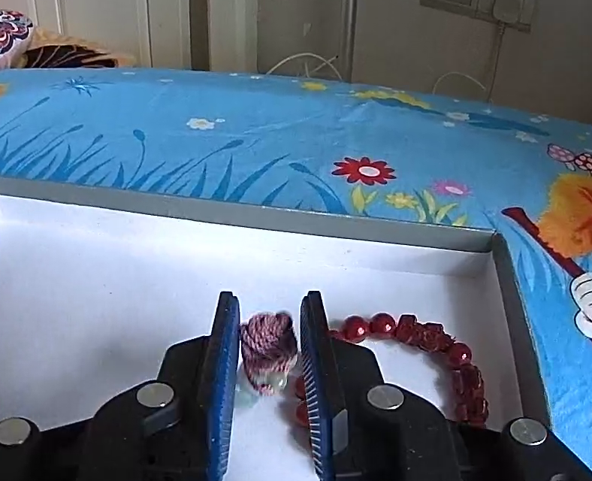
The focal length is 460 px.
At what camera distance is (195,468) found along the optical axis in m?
0.06

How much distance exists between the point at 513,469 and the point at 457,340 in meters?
0.15

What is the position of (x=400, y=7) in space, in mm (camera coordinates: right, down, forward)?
(164, -351, 634)

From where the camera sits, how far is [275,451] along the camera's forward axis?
160mm

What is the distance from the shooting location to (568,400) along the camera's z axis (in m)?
0.18

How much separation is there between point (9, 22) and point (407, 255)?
770 millimetres

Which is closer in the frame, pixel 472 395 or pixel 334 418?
pixel 334 418

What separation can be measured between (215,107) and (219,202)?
165 mm

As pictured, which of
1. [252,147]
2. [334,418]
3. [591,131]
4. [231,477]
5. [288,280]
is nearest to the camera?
[334,418]

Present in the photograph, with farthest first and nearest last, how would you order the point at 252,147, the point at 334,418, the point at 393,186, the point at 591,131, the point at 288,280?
the point at 591,131 > the point at 252,147 > the point at 393,186 > the point at 288,280 > the point at 334,418

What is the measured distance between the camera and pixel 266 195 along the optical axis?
27.9 centimetres

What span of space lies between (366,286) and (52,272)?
0.15 m

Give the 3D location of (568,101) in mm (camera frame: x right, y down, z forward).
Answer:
(439, -209, 625)

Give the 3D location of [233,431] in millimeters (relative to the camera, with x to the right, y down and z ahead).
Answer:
(-23, 73, 165)

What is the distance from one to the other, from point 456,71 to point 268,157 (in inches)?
19.46

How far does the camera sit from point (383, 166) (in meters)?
0.31

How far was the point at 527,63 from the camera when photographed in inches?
24.24

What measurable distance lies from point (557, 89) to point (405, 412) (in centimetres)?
72.9

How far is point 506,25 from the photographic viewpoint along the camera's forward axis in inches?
23.28

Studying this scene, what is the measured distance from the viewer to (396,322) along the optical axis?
0.674ft

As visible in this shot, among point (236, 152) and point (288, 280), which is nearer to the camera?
point (288, 280)

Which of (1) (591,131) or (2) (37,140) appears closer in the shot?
(2) (37,140)

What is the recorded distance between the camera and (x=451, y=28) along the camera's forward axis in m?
0.63
